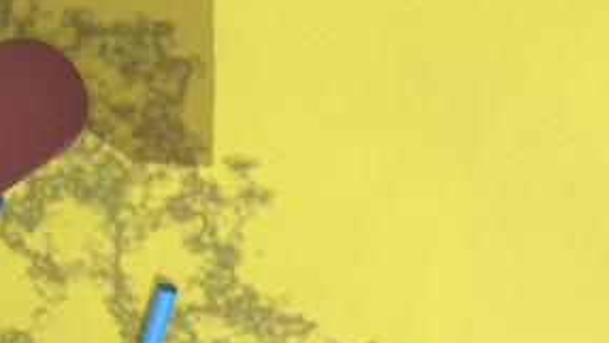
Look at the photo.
Query: distance camera the point at (x=354, y=20)
Reply in plain English.
Result: The estimated depth of the point at (x=354, y=20) from the camera is 168 mm.
Query: I'd like the distance from the camera to the point at (x=337, y=158). Reply in plain English.
Result: The depth of the point at (x=337, y=158) is 176 mm.
Query: The point at (x=273, y=96) — depth? Reply in plain English.
Result: The camera sees the point at (x=273, y=96) at a depth of 173 mm.
Query: Report the depth value at the point at (x=533, y=239). Reply in plain English.
Result: From the lens, the point at (x=533, y=239) is about 177 mm away.
Query: Looking at this photo, what's the depth of the point at (x=109, y=186)? Reply in plain English.
Result: Seen from the camera, the point at (x=109, y=186) lies at a depth of 182 mm.
